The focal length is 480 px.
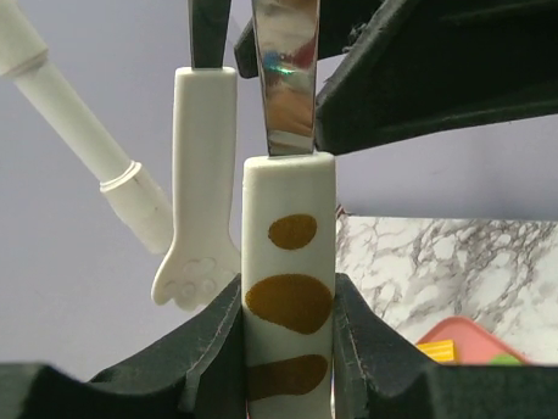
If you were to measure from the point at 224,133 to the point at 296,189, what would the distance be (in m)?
0.070

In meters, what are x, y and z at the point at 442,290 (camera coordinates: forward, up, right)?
(0.733, -0.128, 0.258)

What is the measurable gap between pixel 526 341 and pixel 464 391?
0.665 metres

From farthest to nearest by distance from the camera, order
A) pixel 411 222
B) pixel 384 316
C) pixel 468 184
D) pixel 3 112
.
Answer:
pixel 411 222 > pixel 468 184 > pixel 384 316 > pixel 3 112

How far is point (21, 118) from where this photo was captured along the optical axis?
25.12 inches

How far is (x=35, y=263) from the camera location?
0.647 metres

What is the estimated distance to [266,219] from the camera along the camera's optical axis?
106 millimetres

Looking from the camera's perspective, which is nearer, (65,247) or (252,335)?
(252,335)

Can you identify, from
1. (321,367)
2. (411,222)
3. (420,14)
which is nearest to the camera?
(420,14)

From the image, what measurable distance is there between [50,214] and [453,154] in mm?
625

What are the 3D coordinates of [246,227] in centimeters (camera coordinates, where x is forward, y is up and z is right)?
(10.8, -0.4, -0.7)

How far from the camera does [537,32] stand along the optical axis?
0.327ft

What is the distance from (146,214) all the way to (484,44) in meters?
0.283

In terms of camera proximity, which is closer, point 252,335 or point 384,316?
point 252,335

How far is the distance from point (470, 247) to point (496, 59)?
0.729 metres

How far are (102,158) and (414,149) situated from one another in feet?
2.059

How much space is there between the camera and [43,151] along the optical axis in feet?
2.151

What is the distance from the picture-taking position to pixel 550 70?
0.102m

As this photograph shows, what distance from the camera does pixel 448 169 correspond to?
82.3 centimetres

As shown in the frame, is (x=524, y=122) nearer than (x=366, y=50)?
No

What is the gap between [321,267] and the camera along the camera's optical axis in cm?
11.1

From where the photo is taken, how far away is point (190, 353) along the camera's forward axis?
8.6cm

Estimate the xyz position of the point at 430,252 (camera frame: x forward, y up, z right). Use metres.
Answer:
(0.808, -0.075, 0.263)
